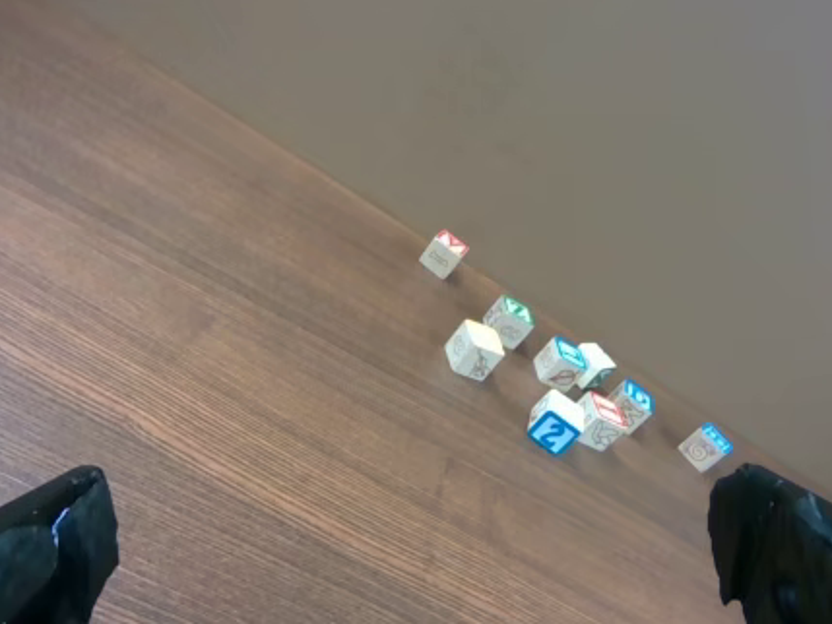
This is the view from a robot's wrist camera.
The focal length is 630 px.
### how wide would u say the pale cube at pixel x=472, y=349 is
about 37mm

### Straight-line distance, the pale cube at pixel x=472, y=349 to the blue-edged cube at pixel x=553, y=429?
about 81mm

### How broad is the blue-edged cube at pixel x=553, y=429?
about 37mm

